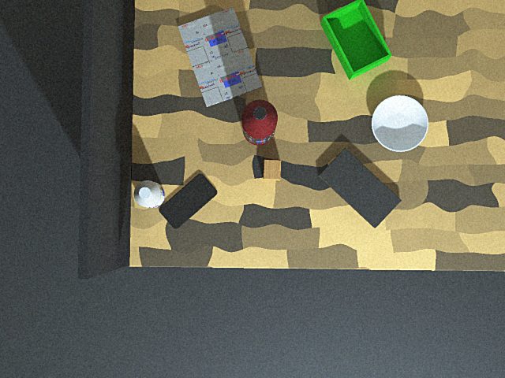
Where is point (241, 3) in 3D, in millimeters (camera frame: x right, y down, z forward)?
(-31, -511, 2101)

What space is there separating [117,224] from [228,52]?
0.56 metres

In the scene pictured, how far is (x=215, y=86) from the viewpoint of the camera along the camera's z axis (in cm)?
207.7

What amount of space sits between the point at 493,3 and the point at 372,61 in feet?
1.21

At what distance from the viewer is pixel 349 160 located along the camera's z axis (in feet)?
6.74

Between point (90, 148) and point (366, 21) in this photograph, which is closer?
point (90, 148)

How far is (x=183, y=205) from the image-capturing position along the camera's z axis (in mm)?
2066

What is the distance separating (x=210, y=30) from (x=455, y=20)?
2.210 feet

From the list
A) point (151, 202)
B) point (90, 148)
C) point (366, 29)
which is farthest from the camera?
point (366, 29)

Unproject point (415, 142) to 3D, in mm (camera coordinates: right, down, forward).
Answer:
(438, -126, 2055)

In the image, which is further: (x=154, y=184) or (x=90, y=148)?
(x=154, y=184)

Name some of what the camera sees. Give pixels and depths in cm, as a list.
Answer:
- box [360,188]: 205.1 cm
- bowl [399,123]: 208.1 cm

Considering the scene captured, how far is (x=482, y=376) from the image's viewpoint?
2.66 meters

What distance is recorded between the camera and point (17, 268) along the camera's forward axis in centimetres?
267.6

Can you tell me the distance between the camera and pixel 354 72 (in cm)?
201.9

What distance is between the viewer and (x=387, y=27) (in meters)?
2.10

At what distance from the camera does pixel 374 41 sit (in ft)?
6.87

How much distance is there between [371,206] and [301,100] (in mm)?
346
